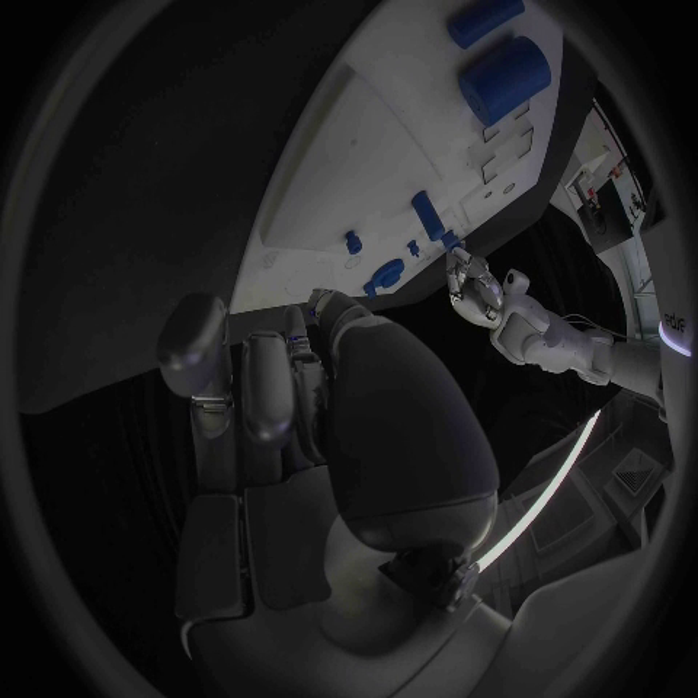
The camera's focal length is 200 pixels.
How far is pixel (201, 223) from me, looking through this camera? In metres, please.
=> 0.101
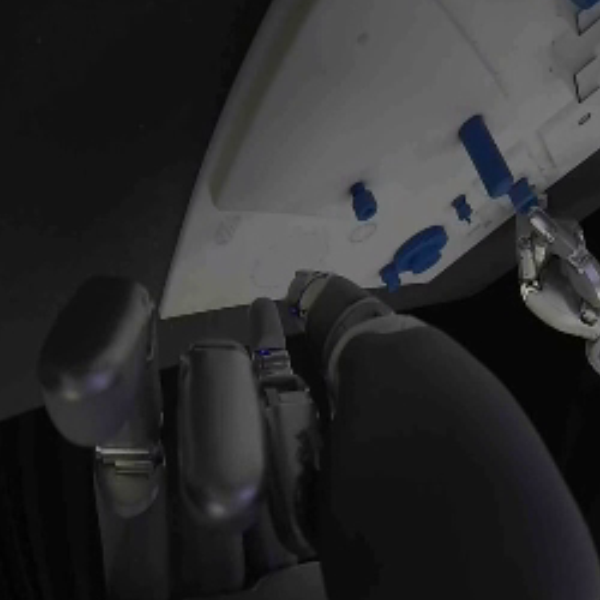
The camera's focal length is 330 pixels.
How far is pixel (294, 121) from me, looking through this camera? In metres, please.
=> 0.121
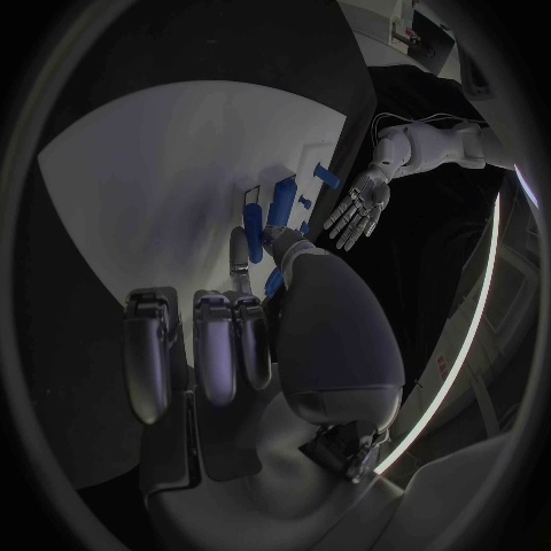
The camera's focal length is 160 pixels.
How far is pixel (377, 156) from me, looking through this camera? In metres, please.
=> 0.304
